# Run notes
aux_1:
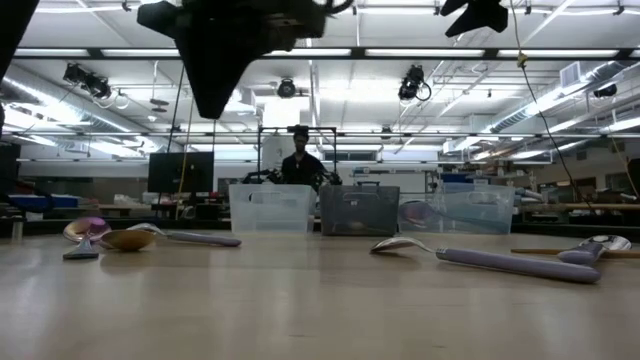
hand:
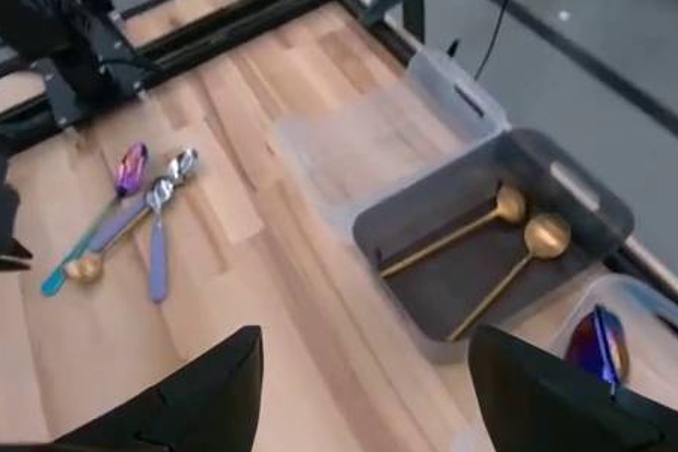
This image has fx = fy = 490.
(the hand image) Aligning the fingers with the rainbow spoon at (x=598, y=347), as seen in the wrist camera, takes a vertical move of 14cm down.
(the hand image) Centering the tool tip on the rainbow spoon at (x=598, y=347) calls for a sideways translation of 20cm to the right.
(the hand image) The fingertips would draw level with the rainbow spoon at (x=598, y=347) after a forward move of 23cm.
